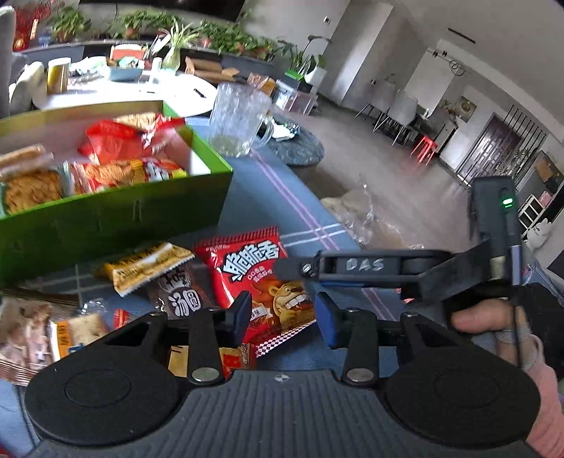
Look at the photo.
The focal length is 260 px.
d_depth(point x=486, y=172, point x=379, y=28): 140 cm
3D dist point x=332, y=262 to point x=398, y=121: 421 cm
point x=398, y=121 camera depth: 354 cm
d(point x=379, y=28, point x=244, y=24): 236 cm
line length point x=100, y=202 to point x=486, y=172: 638 cm
lens-to-point x=244, y=24 distance: 209 cm
point x=100, y=202 camera range: 16 cm
lens-to-point x=101, y=215 distance: 16 cm
